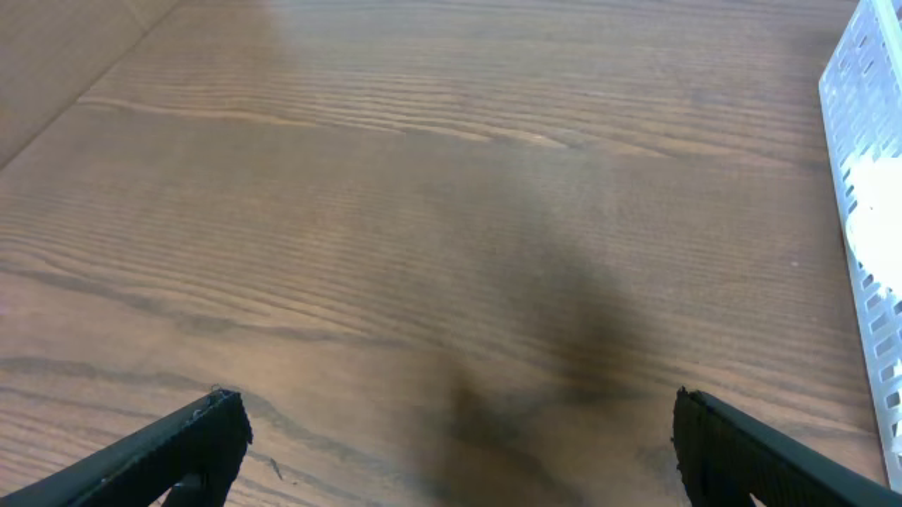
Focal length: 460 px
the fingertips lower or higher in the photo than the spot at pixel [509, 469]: Higher.
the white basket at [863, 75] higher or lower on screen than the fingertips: Higher.
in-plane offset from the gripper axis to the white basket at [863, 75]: 25.5 centimetres right / 4.8 centimetres up.
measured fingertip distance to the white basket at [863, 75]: 34.9 centimetres.
